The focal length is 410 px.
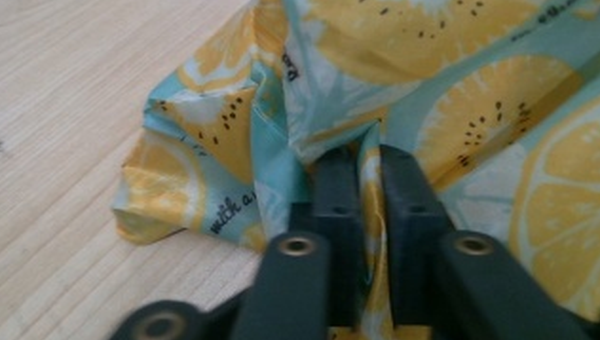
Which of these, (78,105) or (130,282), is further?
(78,105)

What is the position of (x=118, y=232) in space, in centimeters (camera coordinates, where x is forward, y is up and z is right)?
(14.0, -2.1, -6.0)

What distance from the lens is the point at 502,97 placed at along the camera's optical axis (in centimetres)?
10.0

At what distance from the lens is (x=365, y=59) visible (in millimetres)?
104

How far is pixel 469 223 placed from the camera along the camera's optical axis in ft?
0.316

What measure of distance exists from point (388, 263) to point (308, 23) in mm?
53

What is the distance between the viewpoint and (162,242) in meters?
0.136

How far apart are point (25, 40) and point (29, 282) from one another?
0.113 metres

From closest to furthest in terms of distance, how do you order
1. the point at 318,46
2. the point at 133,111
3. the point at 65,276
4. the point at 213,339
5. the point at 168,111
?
the point at 213,339, the point at 318,46, the point at 168,111, the point at 65,276, the point at 133,111

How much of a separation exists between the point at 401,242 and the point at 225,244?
2.51 inches

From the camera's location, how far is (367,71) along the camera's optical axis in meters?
0.105

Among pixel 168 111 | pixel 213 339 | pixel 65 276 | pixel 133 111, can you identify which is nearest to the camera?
pixel 213 339

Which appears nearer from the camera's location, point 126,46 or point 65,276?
point 65,276

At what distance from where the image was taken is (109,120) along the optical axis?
16.1cm

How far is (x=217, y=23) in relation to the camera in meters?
0.170

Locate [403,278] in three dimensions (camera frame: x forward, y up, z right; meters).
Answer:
(0.078, -0.021, 0.020)

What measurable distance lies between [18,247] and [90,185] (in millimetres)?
31

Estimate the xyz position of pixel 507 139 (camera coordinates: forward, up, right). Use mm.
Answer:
(98, 7, 51)

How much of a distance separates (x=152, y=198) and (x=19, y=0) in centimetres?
14.8

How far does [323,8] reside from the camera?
0.087 meters

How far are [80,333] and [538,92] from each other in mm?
145

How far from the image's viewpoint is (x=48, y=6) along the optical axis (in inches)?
7.73

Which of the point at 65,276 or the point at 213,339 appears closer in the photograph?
the point at 213,339
